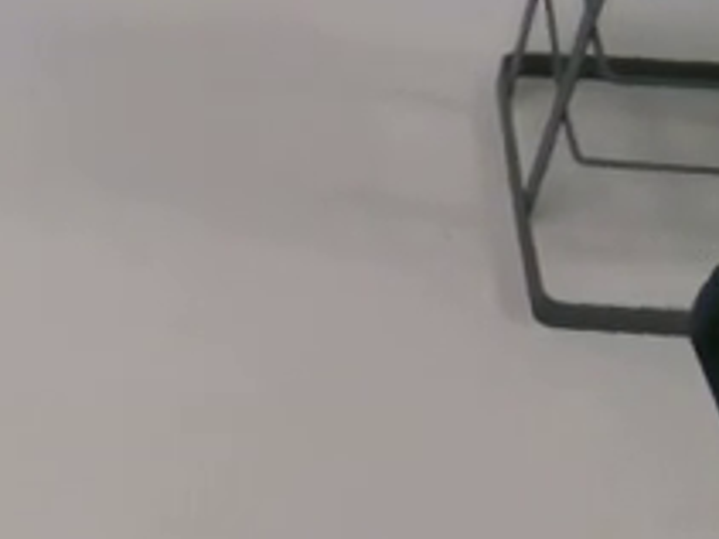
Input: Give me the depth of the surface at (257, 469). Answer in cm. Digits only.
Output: 33.0
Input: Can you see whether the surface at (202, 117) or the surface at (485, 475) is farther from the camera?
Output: surface at (202, 117)
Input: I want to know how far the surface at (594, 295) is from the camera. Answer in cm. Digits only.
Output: 39.8
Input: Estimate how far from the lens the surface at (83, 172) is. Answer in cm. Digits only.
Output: 42.1
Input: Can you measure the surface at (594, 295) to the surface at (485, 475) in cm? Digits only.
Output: 9.0
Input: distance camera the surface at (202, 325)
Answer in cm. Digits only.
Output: 37.0
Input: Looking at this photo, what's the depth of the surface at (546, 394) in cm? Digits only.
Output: 36.4
